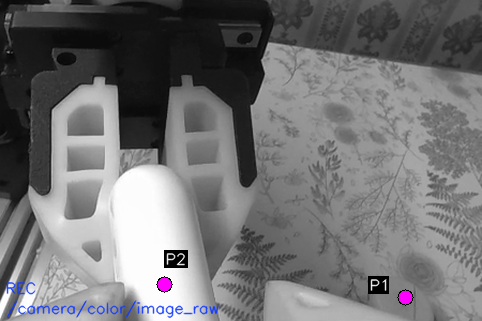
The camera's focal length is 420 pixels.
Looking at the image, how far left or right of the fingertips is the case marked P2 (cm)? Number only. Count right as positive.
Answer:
-0.7
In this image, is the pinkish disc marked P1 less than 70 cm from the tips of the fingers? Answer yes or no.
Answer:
yes
